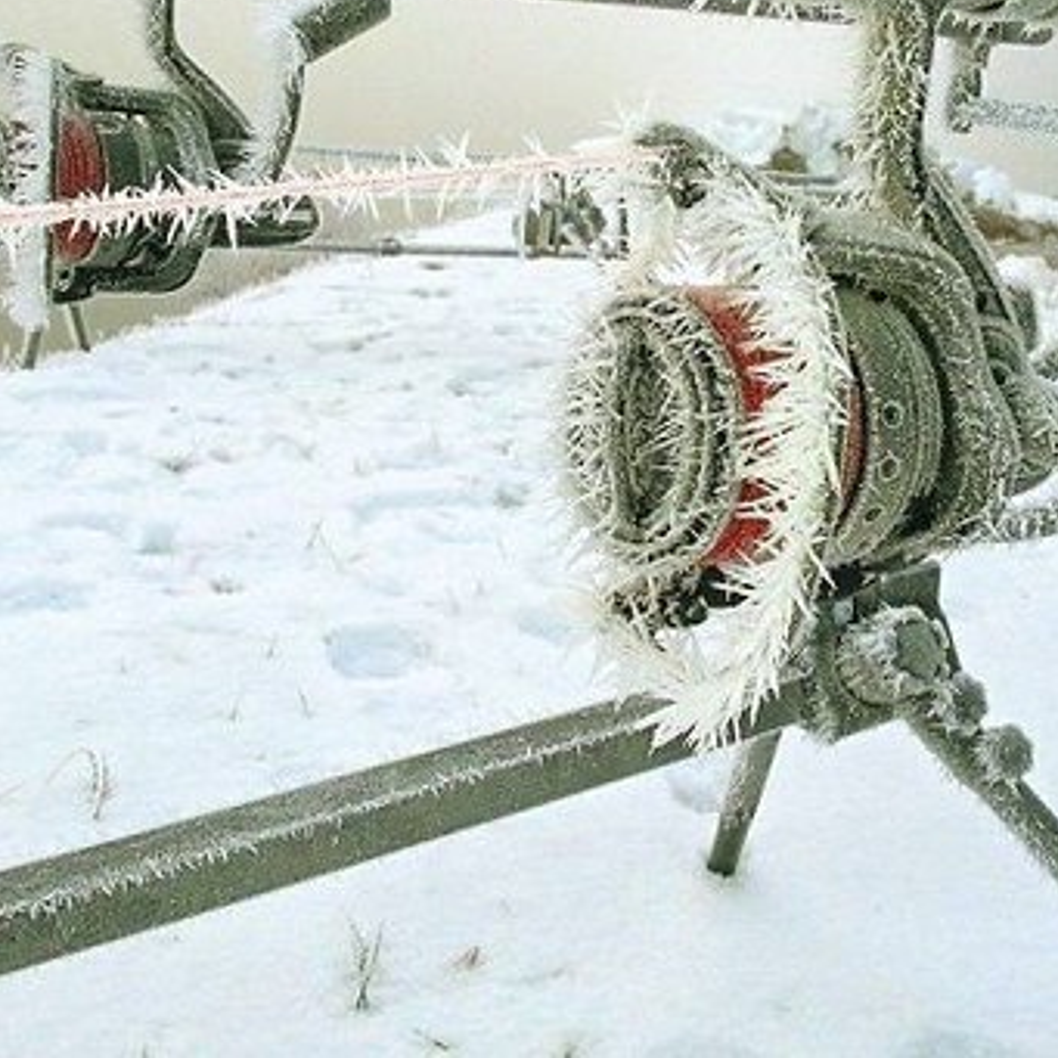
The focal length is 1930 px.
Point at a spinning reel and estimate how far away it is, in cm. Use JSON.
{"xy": [926, 417], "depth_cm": 35.3}
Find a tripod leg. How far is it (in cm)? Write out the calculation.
Location: (743, 805)
Opposite edges: (718, 873), (767, 733)
Apparent size = sqrt((767 - 718)^2 + (873 - 733)^2) = 148 px
Actual size: about 4.0 cm
Depth = focal length * actual size / apparent size = 1930 * 4.0 / 148 = 52.2 cm
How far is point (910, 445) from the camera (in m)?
0.351
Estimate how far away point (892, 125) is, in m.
0.377
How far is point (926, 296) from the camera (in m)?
0.362
